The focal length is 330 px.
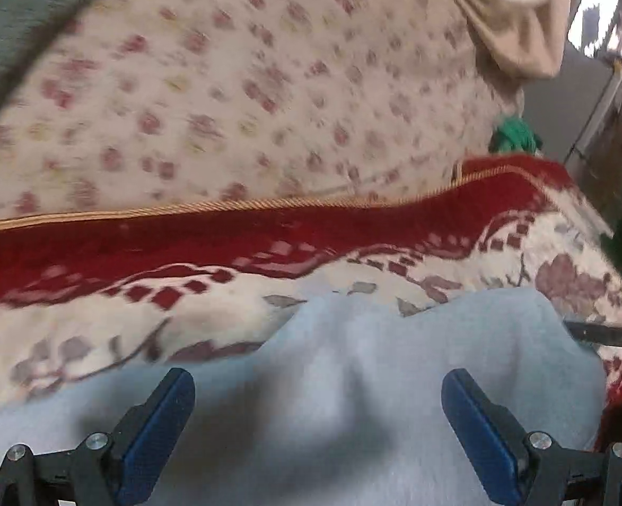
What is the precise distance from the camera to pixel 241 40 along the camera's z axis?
0.346 meters

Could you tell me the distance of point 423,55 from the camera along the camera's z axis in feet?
1.663

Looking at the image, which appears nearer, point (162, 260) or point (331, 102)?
point (162, 260)

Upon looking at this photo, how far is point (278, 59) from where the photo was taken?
0.381 m

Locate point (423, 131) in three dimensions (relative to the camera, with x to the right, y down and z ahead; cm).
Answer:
(20.0, -22.1, 53.6)

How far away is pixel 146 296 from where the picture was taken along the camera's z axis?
0.275 m

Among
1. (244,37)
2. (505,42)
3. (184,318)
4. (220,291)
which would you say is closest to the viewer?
(184,318)

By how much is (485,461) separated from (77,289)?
0.344m

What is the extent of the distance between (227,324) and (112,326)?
103mm

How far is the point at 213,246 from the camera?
0.361 m

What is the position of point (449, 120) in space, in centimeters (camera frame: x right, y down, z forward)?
(27.2, -26.7, 56.8)

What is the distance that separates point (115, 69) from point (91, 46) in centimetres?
5.1

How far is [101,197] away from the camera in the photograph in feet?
0.997

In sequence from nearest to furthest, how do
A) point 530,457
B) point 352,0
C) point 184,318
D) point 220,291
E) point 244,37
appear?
point 530,457, point 184,318, point 220,291, point 244,37, point 352,0

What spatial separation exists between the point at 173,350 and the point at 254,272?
5.20 inches

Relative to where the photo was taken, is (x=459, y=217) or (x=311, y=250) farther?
(x=459, y=217)

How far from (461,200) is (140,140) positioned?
51.8 cm

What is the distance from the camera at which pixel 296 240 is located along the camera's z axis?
40.8cm

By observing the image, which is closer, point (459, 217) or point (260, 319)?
point (260, 319)

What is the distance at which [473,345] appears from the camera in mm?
237

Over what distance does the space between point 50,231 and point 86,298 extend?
102 mm

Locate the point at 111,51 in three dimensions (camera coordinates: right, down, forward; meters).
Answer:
(-0.232, -0.241, 0.274)

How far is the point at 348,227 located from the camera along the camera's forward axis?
0.465 meters
